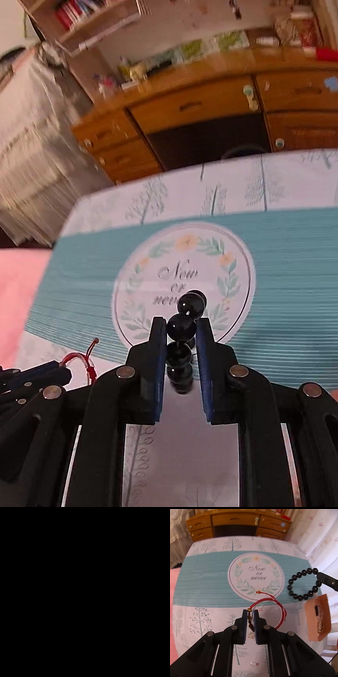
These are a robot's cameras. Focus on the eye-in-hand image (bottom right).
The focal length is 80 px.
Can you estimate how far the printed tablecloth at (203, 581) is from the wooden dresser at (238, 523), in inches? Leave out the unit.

30.2

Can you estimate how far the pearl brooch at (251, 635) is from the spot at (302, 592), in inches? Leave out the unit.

9.7

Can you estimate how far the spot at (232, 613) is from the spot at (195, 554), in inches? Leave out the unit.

12.4

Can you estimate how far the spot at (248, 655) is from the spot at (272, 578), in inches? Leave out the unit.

10.3

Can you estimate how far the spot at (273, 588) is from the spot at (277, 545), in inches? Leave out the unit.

10.4

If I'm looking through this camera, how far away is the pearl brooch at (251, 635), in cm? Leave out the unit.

19.6

